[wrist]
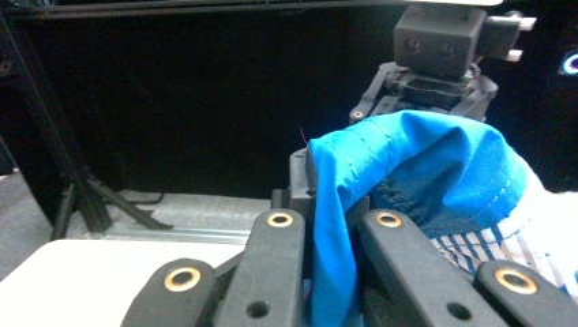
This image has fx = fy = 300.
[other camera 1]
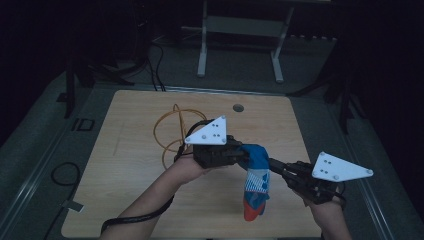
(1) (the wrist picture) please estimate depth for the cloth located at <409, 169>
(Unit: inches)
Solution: 3.8
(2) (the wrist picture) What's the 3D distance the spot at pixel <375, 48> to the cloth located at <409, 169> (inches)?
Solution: 41.6
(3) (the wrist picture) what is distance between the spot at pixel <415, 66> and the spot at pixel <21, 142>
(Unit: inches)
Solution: 59.5
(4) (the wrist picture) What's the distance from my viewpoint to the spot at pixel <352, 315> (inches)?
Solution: 2.9
